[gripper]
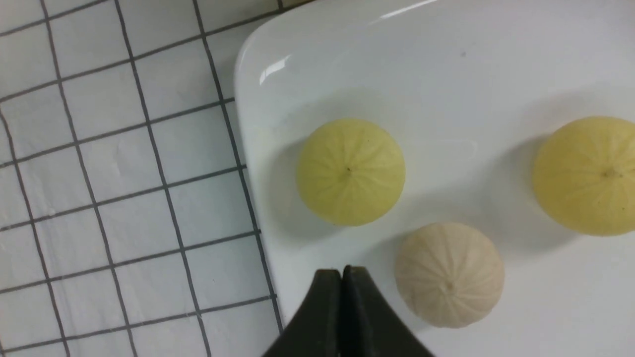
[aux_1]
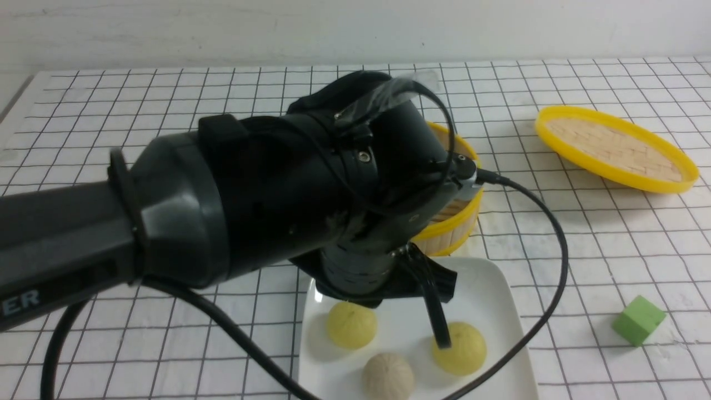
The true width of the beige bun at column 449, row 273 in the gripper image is 5.0 cm.
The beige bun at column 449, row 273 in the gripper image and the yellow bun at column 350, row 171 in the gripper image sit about 6.3 cm from each other.
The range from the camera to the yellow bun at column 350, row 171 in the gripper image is 20.5 cm.
